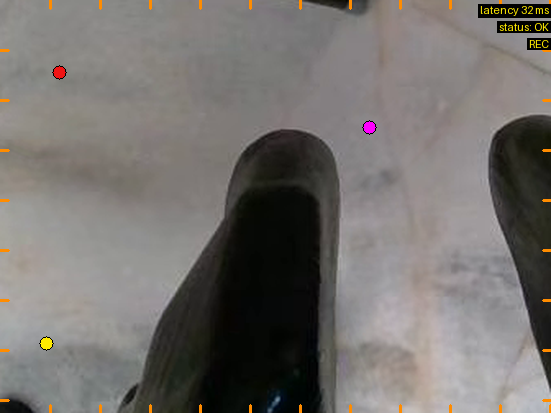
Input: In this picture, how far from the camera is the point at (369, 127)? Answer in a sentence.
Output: The picture puts the point at (369, 127) at a depth of 645 millimeters.
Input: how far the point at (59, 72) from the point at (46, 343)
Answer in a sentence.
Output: The Euclidean distance from the point at (59, 72) to the point at (46, 343) measures 265 millimeters.
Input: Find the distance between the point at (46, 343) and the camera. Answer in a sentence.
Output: From where the picture was taken, the point at (46, 343) is about 674 millimeters away.
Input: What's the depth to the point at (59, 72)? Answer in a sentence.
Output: The range from the camera to the point at (59, 72) is 686 millimeters.
